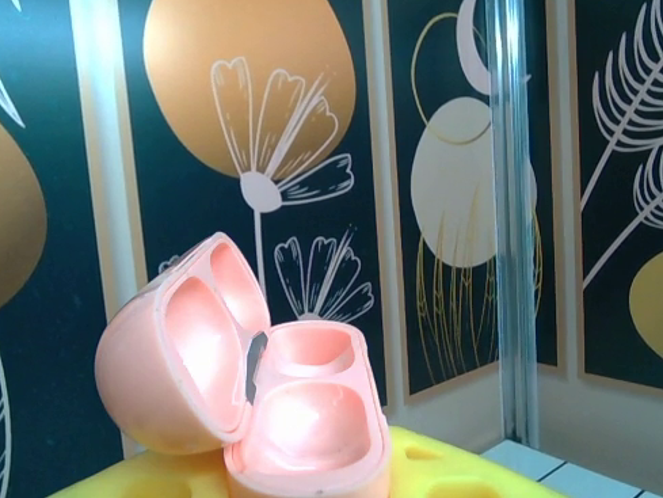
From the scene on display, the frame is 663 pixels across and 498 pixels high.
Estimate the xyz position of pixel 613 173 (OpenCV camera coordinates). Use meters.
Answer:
(0.384, -0.103, 0.748)

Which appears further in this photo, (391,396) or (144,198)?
(391,396)

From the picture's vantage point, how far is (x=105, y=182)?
0.49 metres

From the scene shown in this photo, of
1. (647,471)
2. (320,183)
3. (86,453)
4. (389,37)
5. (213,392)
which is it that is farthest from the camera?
(647,471)

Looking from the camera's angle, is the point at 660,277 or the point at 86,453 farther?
the point at 660,277

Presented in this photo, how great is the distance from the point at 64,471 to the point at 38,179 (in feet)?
0.87

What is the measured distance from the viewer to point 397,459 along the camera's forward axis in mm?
75

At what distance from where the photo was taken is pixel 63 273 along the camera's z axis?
46.8cm

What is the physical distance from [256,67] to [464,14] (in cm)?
37.6

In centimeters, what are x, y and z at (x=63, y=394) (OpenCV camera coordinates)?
(-24.4, 13.2, 47.1)

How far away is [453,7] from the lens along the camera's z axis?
2.561ft

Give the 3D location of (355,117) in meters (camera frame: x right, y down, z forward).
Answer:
(0.030, -0.164, 0.675)

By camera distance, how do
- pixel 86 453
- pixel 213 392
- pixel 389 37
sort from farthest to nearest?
pixel 389 37 > pixel 86 453 > pixel 213 392

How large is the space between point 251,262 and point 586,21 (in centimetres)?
57.0

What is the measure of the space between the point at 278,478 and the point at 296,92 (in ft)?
1.95

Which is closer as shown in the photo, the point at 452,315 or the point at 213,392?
the point at 213,392

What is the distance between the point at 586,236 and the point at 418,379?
318mm

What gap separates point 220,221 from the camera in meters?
0.56

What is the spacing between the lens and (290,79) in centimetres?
61.2

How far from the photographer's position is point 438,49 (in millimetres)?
765

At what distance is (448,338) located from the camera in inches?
31.47

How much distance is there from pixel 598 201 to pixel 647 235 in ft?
0.26

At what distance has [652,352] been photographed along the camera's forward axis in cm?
73.6
